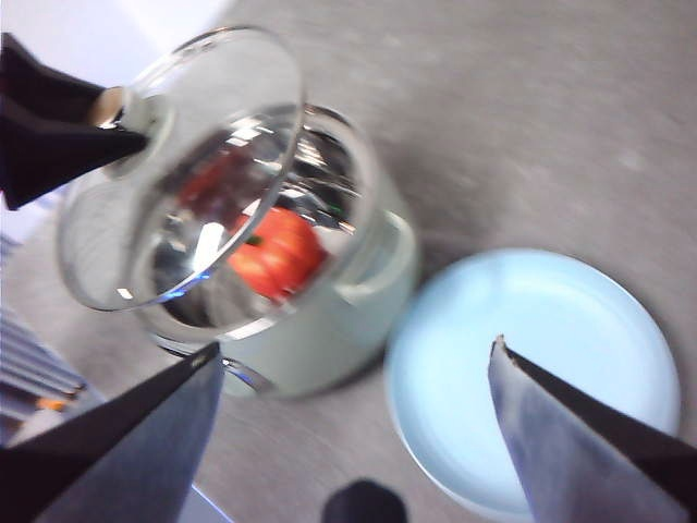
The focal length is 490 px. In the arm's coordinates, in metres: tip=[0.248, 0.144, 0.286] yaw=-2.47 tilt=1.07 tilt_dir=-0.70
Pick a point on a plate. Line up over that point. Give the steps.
Plate: pixel (555, 327)
Where the gripper would land: below the image
Offset right in the image: about 0.078 m
Offset up in the image: about 0.137 m
Image right, in the arm's axes = (cos(yaw), sin(yaw)) = (cos(-2.47), sin(-2.47)) = (-0.783, -0.622)
Image up, in the arm's axes = (-sin(yaw), cos(yaw)) = (0.622, -0.783)
Move = offset right * image right + offset up * image up = 0.078 * (-0.783, -0.622) + 0.137 * (0.622, -0.783) = (0.024, -0.156) m
Target = tip + move = (0.248, 0.144) + (0.024, -0.156) = (0.272, -0.012) m
Length of the move = sqrt(0.024^2 + (-0.156)^2) = 0.158 m
Already lined up (within 0.02 m)? 0.158 >= 0.02, so no
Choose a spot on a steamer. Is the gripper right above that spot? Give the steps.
Steamer: pixel (327, 316)
Where the gripper would land: below the image
Offset right in the image: about -0.078 m
Offset up in the image: about 0.122 m
Image right, in the arm's axes = (cos(yaw), sin(yaw)) = (cos(-2.47), sin(-2.47)) = (-0.783, -0.622)
Image up, in the arm's axes = (-sin(yaw), cos(yaw)) = (0.622, -0.783)
Move = offset right * image right + offset up * image up = -0.078 * (-0.783, -0.622) + 0.122 * (0.622, -0.783) = (0.137, -0.047) m
Target = tip + move = (0.248, 0.144) + (0.137, -0.047) = (0.385, 0.097) m
Length of the move = sqrt(0.137^2 + (-0.047)^2) = 0.145 m
Lined up (within 0.02 m)? 0.145 >= 0.02, so no
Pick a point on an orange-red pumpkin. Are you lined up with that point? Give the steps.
Orange-red pumpkin: pixel (279, 252)
Where the gripper would land: below the image
Offset right in the image: about -0.125 m
Offset up in the image: about 0.194 m
Image right, in the arm's axes = (cos(yaw), sin(yaw)) = (cos(-2.47), sin(-2.47)) = (-0.783, -0.622)
Image up, in the arm's axes = (-sin(yaw), cos(yaw)) = (0.622, -0.783)
Move = offset right * image right + offset up * image up = -0.125 * (-0.783, -0.622) + 0.194 * (0.622, -0.783) = (0.219, -0.074) m
Target = tip + move = (0.248, 0.144) + (0.219, -0.074) = (0.467, 0.070) m
Length of the move = sqrt(0.219^2 + (-0.074)^2) = 0.231 m
Lined up (within 0.02 m)? 0.231 >= 0.02, so no
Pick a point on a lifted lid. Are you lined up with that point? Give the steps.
Lifted lid: pixel (186, 163)
Where the gripper would land: below the image
Offset right in the image: about -0.200 m
Offset up in the image: about 0.273 m
Image right, in the arm's axes = (cos(yaw), sin(yaw)) = (cos(-2.47), sin(-2.47)) = (-0.783, -0.622)
Image up, in the arm's axes = (-sin(yaw), cos(yaw)) = (0.622, -0.783)
Move = offset right * image right + offset up * image up = -0.200 * (-0.783, -0.622) + 0.273 * (0.622, -0.783) = (0.326, -0.089) m
Target = tip + move = (0.248, 0.144) + (0.326, -0.089) = (0.574, 0.055) m
Length of the move = sqrt(0.326^2 + (-0.089)^2) = 0.338 m
Lined up (within 0.02 m)? 0.338 >= 0.02, so no
